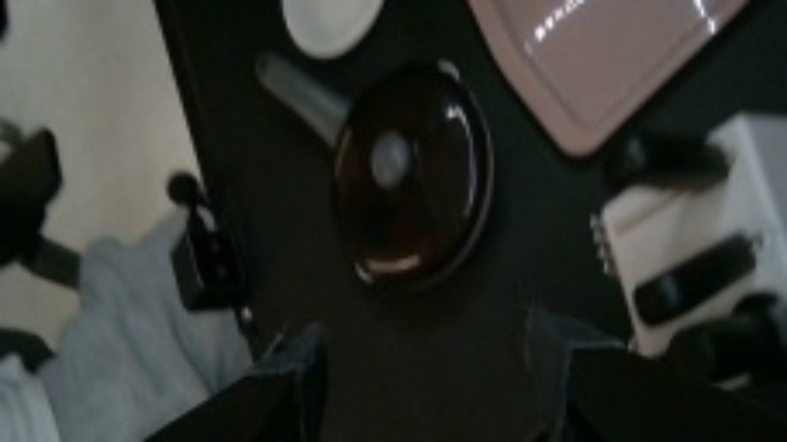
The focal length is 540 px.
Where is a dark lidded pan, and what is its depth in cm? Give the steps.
Location: (415, 174)
Edges: (336, 176), (475, 106)
Apparent size = √((475 - 336)² + (176 - 106)²) = 156 px
Actual size ≈ 10.2 cm
Depth = focal length × actual size / apparent size = 540 × 10.2 / 156 = 35.3 cm
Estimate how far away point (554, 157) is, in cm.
35.6
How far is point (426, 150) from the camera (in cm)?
35.3
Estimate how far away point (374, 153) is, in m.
0.349
